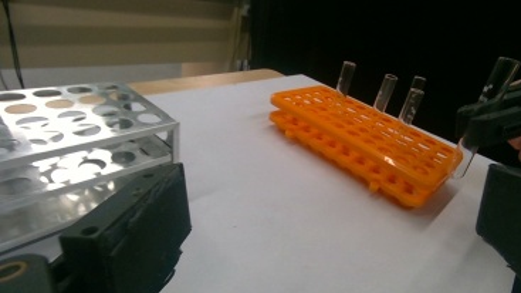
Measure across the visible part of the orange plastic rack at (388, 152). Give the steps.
Physical size: about 23.9 cm
Edges: (271, 100), (442, 182)
Size in pixels = sqrt((442 - 271)^2 + (182 - 100)^2) = 190 px
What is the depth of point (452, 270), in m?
0.283
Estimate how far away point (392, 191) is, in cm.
33.9
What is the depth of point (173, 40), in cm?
160.8
